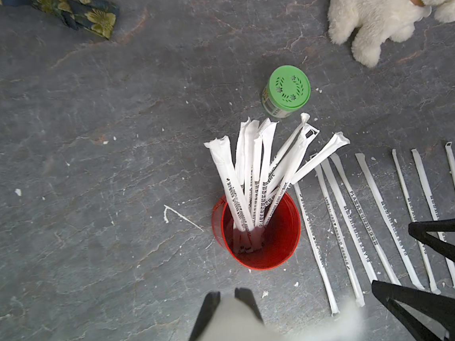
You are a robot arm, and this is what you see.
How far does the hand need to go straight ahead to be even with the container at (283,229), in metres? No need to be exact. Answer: 0.20 metres.
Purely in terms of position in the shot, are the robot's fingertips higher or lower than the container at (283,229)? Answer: The robot's fingertips are lower in the shot.
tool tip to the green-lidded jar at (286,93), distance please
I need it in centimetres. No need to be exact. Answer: Looks like 36 centimetres.
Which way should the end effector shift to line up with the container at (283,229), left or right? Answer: It's right for the container at (283,229).
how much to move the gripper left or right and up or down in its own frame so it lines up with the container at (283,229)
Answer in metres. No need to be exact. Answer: You'd move 0.07 metres to the right and 0.14 metres down.
